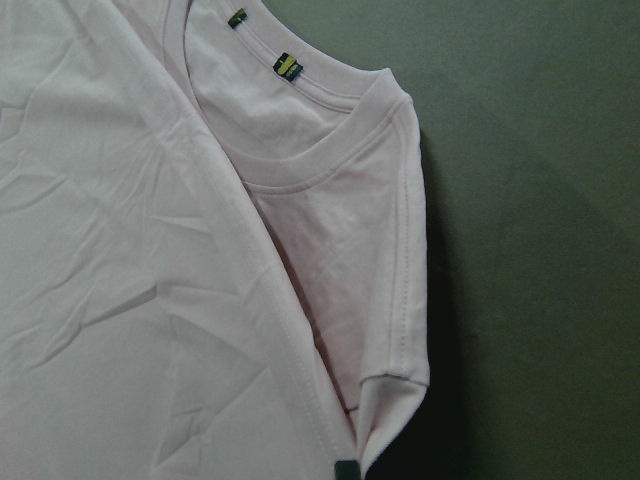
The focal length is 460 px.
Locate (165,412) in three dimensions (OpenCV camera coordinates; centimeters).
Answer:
(-9.2, 10.3, 27.3)

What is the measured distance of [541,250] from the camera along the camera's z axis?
21.2 cm

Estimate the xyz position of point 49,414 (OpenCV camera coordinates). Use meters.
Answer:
(-0.187, 0.121, 0.318)

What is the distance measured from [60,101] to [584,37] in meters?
0.332

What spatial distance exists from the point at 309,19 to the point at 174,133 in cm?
10.6

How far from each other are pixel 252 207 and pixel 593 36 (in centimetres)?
18.5

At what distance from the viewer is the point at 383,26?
0.248 meters

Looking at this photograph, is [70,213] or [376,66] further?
[70,213]

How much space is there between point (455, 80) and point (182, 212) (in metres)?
0.171

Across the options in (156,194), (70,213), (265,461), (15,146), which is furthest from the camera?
(15,146)

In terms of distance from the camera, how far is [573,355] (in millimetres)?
204

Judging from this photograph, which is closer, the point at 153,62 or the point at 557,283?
the point at 557,283

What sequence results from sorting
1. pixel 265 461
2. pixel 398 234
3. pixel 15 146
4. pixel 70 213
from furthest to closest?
pixel 15 146, pixel 70 213, pixel 265 461, pixel 398 234

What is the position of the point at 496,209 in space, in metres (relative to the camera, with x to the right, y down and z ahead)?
(0.083, -0.014, 0.220)

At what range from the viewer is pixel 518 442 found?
0.688 feet

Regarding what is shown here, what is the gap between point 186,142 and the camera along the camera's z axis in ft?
0.926

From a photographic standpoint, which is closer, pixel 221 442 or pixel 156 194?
pixel 221 442

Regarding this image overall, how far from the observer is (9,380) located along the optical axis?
0.336m

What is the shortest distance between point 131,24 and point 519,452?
1.122 ft

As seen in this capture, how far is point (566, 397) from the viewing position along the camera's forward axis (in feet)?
0.668

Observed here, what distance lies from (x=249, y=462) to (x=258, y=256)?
4.18 inches

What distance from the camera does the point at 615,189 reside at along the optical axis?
203mm

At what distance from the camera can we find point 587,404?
7.88 inches
